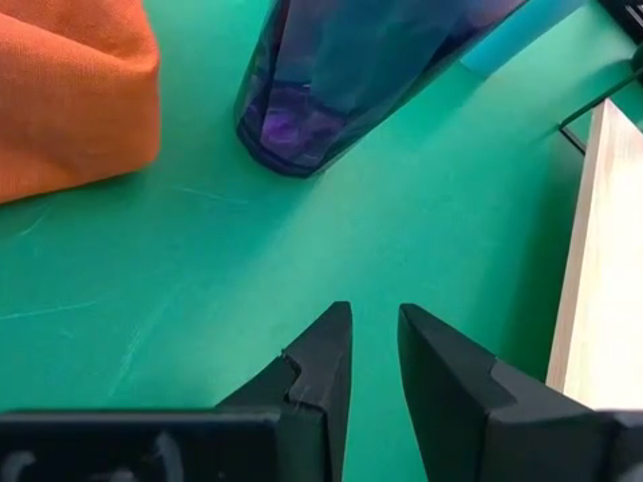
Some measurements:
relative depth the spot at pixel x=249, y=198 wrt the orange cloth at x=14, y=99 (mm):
60
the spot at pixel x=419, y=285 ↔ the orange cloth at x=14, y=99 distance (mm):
190
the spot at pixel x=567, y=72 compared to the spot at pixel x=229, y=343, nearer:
spot at pixel x=229, y=343
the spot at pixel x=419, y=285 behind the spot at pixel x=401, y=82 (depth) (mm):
76
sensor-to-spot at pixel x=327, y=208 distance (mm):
218
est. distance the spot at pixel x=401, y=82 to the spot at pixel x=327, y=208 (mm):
78
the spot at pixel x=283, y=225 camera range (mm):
204
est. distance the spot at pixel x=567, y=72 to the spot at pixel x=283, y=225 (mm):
385
